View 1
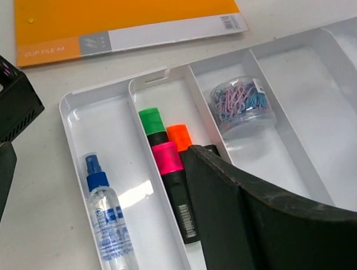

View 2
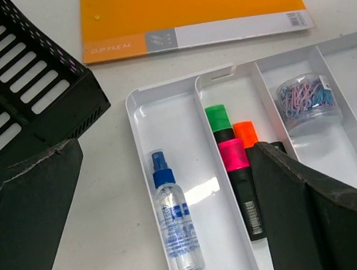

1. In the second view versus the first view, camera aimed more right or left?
left
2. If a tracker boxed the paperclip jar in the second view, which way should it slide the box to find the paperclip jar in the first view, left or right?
left
